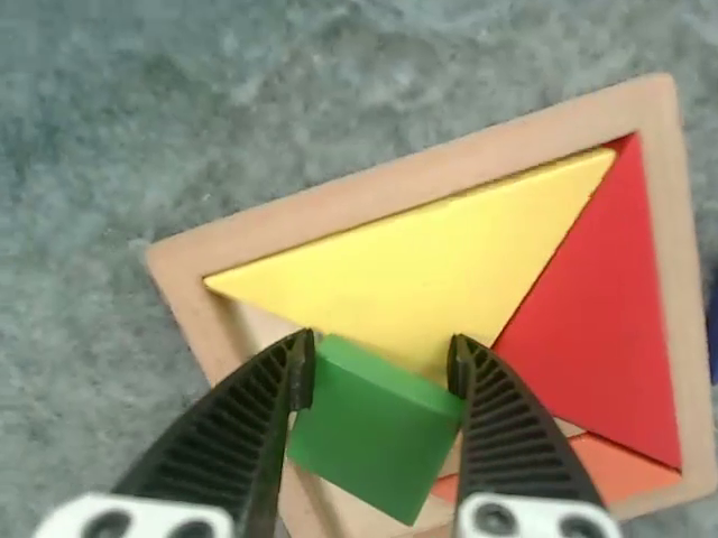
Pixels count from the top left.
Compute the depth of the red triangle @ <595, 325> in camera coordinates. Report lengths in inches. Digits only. 4.9
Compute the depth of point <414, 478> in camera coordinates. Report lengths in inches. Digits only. 4.6
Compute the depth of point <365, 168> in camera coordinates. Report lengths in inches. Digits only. 4.6
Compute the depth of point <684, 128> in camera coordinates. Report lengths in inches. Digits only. 4.7
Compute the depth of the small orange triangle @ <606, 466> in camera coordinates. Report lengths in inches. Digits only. 5.5
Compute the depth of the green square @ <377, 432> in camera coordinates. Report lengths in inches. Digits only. 4.5
